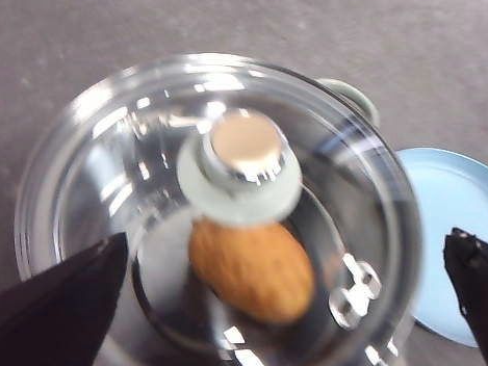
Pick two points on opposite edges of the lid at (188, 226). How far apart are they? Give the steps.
True size ≈ 24.2 cm
Edge pixels: (15, 228), (417, 224)
Apparent size = sqrt((417 - 15)^2 + (228 - 224)^2) = 402 px
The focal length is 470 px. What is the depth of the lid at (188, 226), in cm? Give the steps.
Depth = focal length * true size / apparent size = 470 * 24.2 / 402 = 28.3 cm
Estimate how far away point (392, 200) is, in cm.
33.0
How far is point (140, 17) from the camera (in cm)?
57.2
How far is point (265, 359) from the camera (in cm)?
28.8
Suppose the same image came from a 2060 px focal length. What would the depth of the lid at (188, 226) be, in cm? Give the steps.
Depth = focal length * true size / apparent size = 2060 * 24.2 / 402 = 124.0 cm
